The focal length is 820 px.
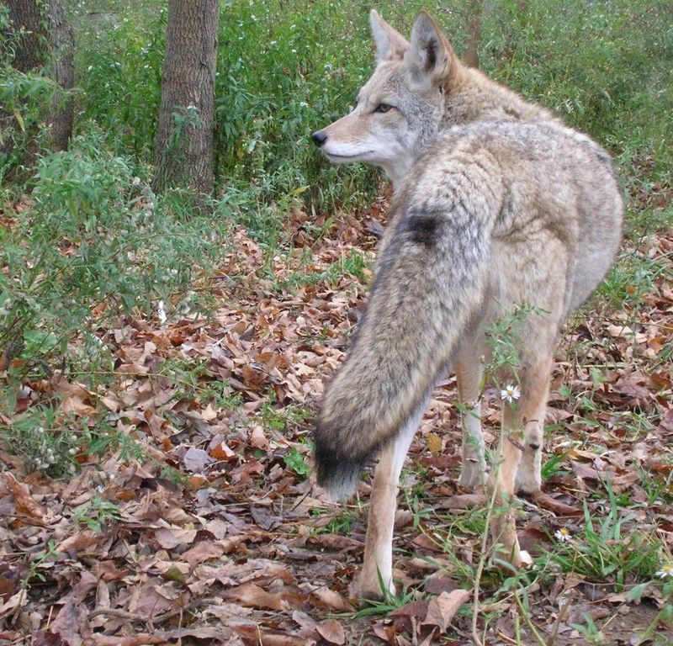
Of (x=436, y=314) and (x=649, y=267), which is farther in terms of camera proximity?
(x=649, y=267)

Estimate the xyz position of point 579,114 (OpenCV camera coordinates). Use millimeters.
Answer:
(2794, -2397, 9484)

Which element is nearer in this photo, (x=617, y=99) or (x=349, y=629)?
(x=349, y=629)

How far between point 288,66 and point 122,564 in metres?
6.40

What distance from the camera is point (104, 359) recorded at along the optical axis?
462 cm

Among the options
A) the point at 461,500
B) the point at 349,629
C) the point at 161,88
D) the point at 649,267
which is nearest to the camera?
the point at 349,629

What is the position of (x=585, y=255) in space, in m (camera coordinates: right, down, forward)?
(1.26, -0.34, 4.16)

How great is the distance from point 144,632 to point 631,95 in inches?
357

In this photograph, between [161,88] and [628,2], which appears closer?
[161,88]

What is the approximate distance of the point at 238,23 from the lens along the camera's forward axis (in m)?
8.80

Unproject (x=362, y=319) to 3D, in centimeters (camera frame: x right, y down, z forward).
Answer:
(11, -2, 327)

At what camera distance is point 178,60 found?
7680mm

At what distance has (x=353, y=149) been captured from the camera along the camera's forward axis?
5148 mm

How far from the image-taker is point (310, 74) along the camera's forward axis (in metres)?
8.90

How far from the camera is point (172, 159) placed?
7805 millimetres

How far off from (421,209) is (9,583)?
2.22 metres

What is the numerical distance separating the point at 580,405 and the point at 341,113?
4.73 metres

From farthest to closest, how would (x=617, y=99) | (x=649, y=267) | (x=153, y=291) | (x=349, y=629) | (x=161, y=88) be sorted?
(x=617, y=99) > (x=161, y=88) > (x=649, y=267) > (x=153, y=291) > (x=349, y=629)

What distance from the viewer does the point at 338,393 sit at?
119 inches

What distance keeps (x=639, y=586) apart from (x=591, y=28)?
8533 millimetres

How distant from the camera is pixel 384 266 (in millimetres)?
3316

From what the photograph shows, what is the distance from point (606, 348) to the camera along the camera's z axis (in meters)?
6.00

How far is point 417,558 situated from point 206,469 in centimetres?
136
